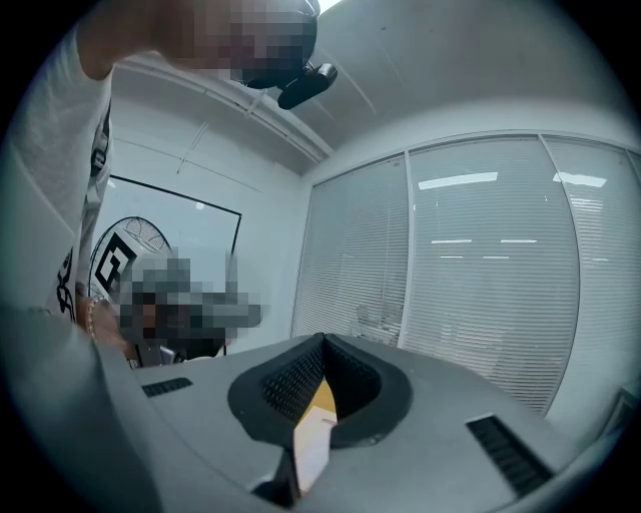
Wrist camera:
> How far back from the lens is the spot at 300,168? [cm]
192.4 cm.
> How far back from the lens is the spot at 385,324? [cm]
89.8 cm.
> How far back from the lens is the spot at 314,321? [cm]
128.0 cm.
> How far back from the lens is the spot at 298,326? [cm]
139.2 cm.
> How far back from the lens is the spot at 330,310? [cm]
120.3 cm.
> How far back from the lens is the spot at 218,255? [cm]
110.0 cm.
